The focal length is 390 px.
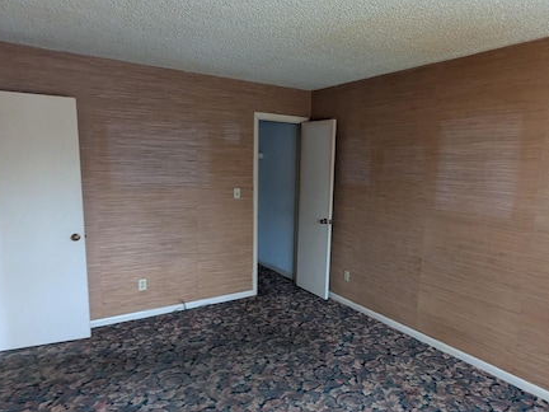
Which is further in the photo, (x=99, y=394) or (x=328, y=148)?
(x=328, y=148)

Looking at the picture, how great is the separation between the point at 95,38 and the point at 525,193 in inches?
131

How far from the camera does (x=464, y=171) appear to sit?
3035mm

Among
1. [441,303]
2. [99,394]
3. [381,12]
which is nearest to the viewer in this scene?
[381,12]

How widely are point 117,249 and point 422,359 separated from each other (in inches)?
117

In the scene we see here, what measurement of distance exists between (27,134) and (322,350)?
294cm

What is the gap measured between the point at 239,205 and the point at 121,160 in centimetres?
130

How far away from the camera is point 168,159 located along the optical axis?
4.05 metres

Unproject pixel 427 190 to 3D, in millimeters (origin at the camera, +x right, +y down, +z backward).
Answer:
(1364, -137, -3364)

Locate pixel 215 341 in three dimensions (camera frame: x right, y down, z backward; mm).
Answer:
(-517, 1220, -3507)

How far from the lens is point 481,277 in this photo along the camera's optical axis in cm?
291

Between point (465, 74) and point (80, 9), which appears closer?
point (80, 9)

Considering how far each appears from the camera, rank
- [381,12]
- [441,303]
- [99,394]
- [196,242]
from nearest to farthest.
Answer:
[381,12], [99,394], [441,303], [196,242]

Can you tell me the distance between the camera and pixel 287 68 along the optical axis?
372 cm

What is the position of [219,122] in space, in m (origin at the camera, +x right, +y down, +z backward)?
(-0.56, -0.87, -4.30)

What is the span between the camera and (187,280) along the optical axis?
4285 millimetres

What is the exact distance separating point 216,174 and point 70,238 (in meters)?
1.51

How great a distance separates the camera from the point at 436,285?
328 cm

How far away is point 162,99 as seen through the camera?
3.98 m

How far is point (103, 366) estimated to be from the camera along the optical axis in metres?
3.09

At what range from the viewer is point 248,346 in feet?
11.2

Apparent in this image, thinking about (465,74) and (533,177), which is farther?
(465,74)

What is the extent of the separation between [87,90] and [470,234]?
11.4 feet
